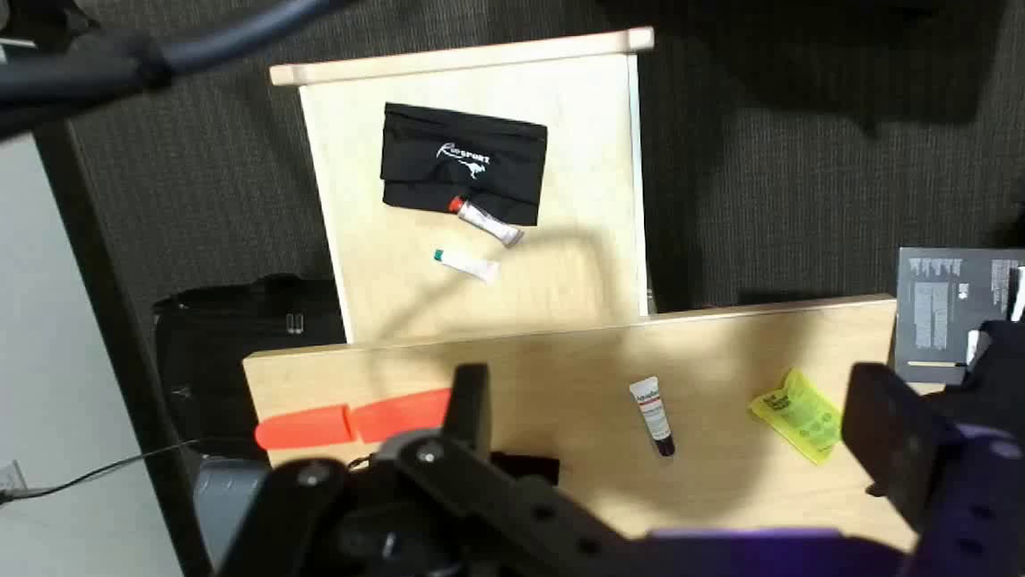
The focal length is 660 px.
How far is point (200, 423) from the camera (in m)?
1.393
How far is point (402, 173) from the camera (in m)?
0.690
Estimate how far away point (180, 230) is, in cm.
141.1
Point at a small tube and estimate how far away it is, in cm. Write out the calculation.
Location: (646, 389)
Opposite edges: (642, 380), (667, 455)
Size in pixels = √((667 - 642)² + (455 - 380)²) = 79 px
Actual size ≈ 8.2 cm
Distance from the camera = focal length × actual size / size in pixels = 660 × 8.2 / 79 = 68.5 cm
